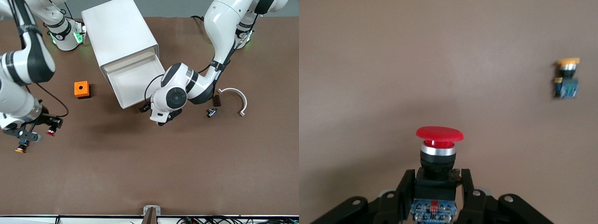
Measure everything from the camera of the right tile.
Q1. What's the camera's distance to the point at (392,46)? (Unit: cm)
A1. approx. 37.8 centimeters

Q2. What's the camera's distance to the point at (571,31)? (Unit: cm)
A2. approx. 37.7 centimeters

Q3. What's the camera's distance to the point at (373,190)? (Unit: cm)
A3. approx. 42.4 centimeters

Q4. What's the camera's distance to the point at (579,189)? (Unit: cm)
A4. approx. 42.8 centimeters

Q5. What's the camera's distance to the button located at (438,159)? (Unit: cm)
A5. approx. 14.1 centimeters

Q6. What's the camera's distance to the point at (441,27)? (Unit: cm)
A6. approx. 37.4 centimeters

